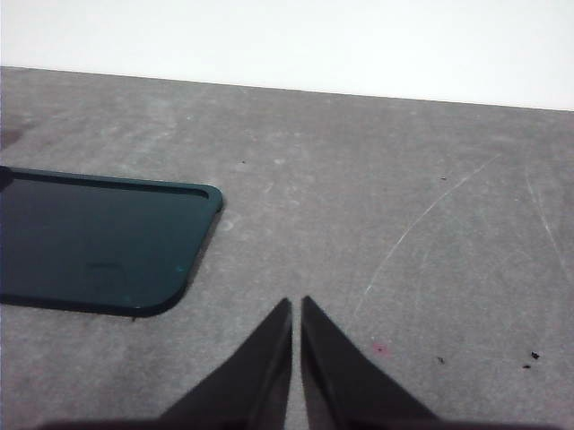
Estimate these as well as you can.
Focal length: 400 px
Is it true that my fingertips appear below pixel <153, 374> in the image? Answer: No.
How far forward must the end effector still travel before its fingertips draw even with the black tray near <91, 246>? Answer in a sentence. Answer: In the gripper's forward direction, the gap from the tips to the black tray near <91, 246> measures 180 mm.
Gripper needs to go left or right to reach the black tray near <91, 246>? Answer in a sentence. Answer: Aligning the TCP with the black tray near <91, 246> requires a shift to the left.
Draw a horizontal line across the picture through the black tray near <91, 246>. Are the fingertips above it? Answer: No.
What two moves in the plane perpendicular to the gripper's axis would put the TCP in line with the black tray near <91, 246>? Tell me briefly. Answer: Move 158 mm to the left and 65 mm down.
